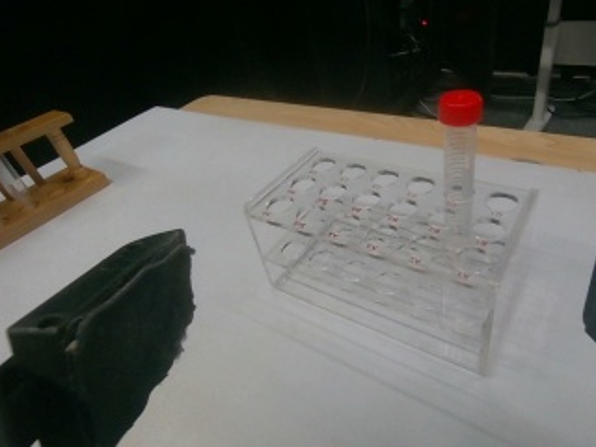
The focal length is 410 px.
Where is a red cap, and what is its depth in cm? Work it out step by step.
Location: (460, 103)
Edges: (440, 108), (481, 108)
Size in the image = 481 − 440 = 41 px
Physical size ≈ 1.9 cm
Depth = focal length × physical size / size in the image = 410 × 1.9 / 41 = 19.0 cm
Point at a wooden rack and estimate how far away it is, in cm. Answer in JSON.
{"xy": [60, 190], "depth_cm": 43.2}
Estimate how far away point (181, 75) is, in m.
1.445
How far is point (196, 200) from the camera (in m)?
0.403
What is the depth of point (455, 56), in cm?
190.8
